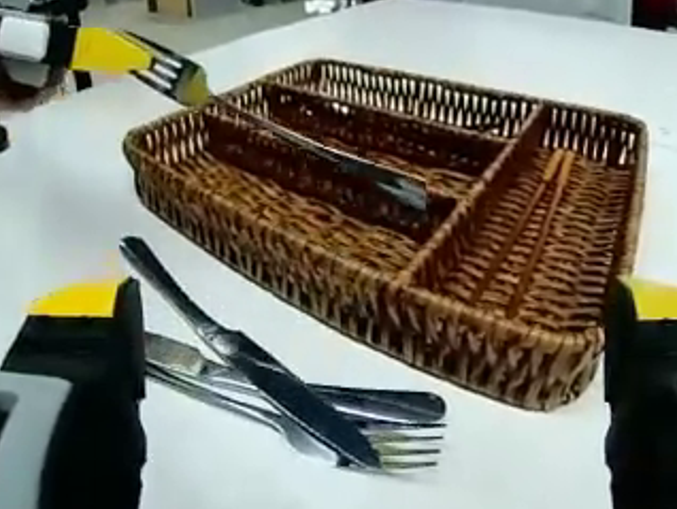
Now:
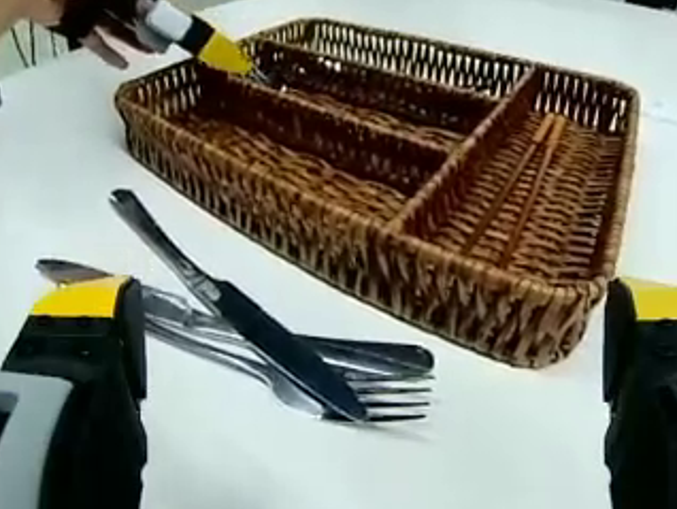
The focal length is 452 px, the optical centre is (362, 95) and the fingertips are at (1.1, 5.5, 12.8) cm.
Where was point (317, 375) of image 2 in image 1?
[329, 423]
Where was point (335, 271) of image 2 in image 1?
[346, 320]
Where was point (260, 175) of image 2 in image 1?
[270, 227]
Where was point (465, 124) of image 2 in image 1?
[474, 165]
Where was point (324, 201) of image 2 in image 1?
[334, 252]
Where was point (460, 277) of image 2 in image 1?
[471, 328]
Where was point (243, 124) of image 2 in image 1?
[252, 170]
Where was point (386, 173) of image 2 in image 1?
[395, 219]
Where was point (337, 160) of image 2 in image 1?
[346, 206]
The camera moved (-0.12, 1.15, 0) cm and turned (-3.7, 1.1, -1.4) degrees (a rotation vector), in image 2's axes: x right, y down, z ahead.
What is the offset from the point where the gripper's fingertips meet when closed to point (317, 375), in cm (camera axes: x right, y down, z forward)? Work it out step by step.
In image 1: (329, 423)
Lens distortion: too large to triangulate
Depth by eye: about 16.2 cm
Right of the camera: about -1.9 cm
Down from the camera: about 11.8 cm
Offset = (right, down, depth) - fingertips = (-1.9, 11.8, 16.2) - (1.1, 5.5, 12.8) = (-3.0, 6.3, 3.4) cm
Would the fingertips close on that exact spot? no
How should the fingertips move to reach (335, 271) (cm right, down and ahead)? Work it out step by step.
In image 1: (346, 320)
Lens distortion: too large to triangulate
Depth by eye: about 21.6 cm
Right of the camera: about -1.4 cm
Down from the camera: about 8.9 cm
Offset = (right, down, depth) - fingertips = (-1.4, 8.9, 21.6) - (1.1, 5.5, 12.8) = (-2.5, 3.4, 8.8) cm
Would the fingertips close on that exact spot? no
